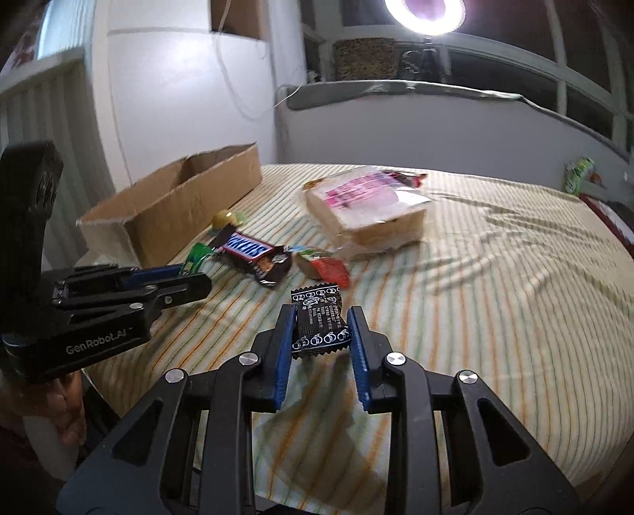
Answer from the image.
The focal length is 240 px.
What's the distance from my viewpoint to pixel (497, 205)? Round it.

Around 24 centimeters.

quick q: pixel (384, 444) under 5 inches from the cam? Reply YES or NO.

YES

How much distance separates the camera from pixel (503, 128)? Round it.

The camera is 53 centimeters from pixel (503, 128).

